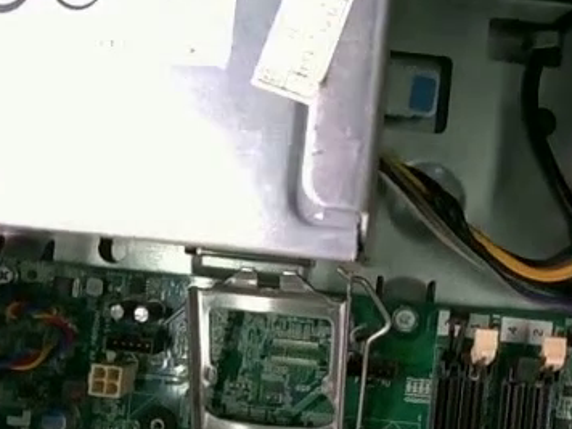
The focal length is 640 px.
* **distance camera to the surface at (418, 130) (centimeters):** 21.8
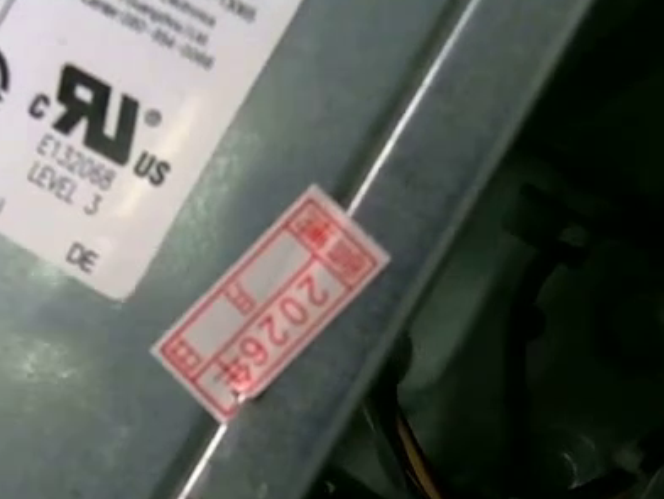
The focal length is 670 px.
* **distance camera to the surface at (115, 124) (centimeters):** 4.3
